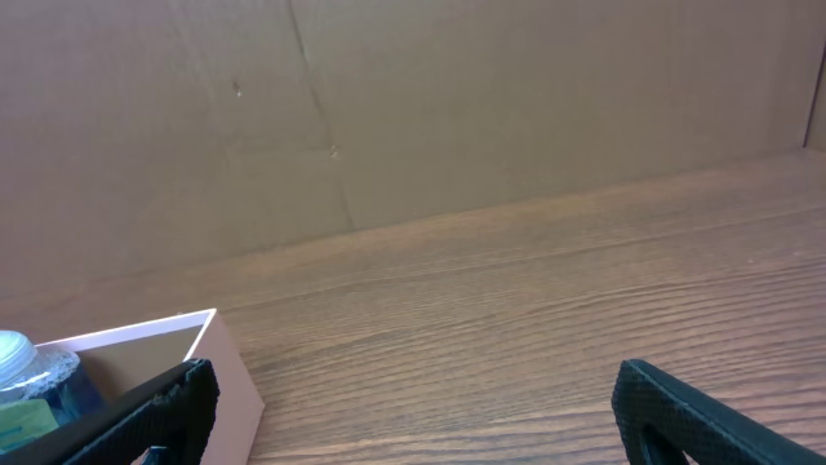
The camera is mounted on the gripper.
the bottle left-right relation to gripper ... Left
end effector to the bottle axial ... 13cm
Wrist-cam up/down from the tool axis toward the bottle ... Down
